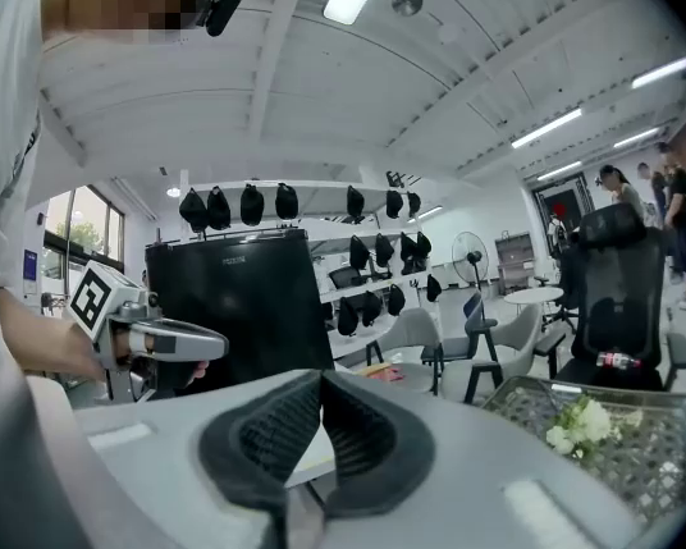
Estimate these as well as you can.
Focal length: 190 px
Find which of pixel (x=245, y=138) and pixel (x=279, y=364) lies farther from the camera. Pixel (x=245, y=138) is further.
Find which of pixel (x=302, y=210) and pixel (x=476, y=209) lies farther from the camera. Pixel (x=476, y=209) is further.
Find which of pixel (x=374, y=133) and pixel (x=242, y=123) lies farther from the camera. Pixel (x=374, y=133) is further.
